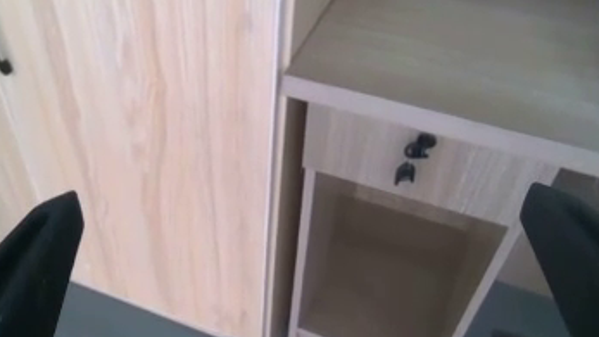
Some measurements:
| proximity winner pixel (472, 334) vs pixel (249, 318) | Pixel (249, 318). |
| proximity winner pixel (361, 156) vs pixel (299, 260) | Pixel (361, 156). |
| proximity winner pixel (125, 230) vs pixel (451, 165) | Pixel (451, 165). |
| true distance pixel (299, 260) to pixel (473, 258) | 28.1 cm. |
